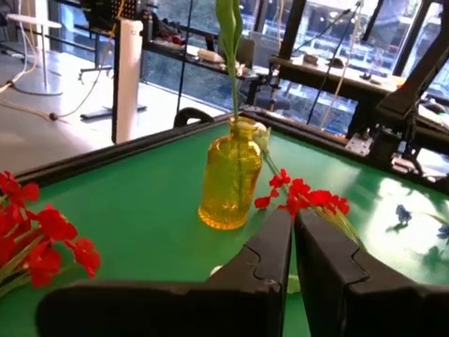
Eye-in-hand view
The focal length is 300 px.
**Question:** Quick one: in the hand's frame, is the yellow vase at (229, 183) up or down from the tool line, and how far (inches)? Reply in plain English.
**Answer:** The up/down move of the end effector in its own frame that lines it up with the yellow vase at (229, 183) is 3.0 inches down.

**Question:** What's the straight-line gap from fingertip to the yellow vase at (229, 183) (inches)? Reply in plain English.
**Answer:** The yellow vase at (229, 183) sits 9.5 inches from the gripper's fingertips.

